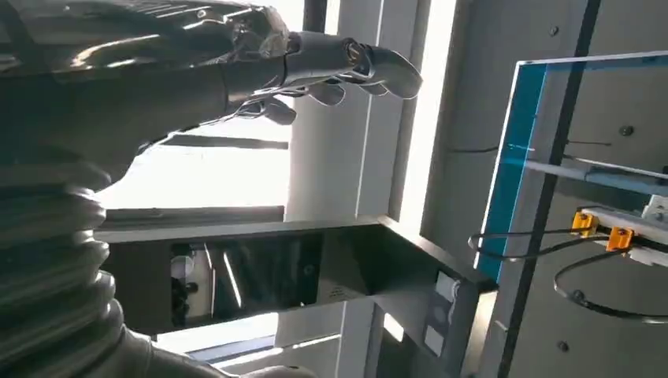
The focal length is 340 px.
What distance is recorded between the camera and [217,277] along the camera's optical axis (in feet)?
1.578

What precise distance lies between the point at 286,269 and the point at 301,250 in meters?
0.037

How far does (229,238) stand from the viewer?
1.562 feet

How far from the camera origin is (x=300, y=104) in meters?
2.325

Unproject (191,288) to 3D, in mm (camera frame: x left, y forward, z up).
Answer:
(207, 469, -137)

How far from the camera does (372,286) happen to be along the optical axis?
0.598 m

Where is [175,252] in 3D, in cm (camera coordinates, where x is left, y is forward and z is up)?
(22.0, 45.0, -8.3)

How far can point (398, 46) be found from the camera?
2.268 m

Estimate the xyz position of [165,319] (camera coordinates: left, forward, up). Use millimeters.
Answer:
(241, 463, -179)

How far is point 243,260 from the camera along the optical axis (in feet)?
1.615

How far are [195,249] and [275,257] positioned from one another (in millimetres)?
114

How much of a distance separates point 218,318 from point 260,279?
8.1 centimetres

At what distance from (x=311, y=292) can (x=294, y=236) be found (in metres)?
0.105

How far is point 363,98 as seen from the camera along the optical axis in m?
2.438

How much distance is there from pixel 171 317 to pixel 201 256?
9.6 centimetres

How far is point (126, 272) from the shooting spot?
1.409ft

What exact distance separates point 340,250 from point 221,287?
0.629 feet

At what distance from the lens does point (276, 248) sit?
51.1cm
